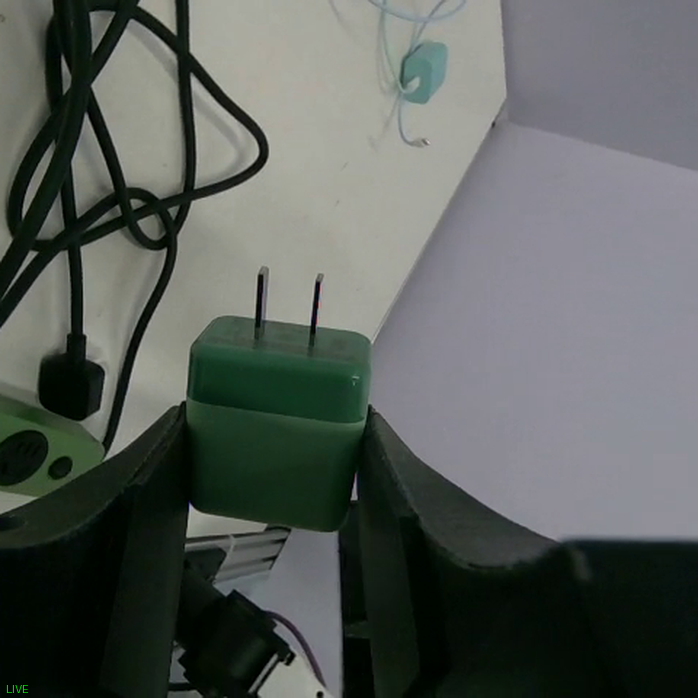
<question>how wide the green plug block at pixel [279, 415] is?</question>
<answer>approx. 3.9 centimetres</answer>
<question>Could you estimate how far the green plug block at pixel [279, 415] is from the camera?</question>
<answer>approx. 12.5 centimetres</answer>
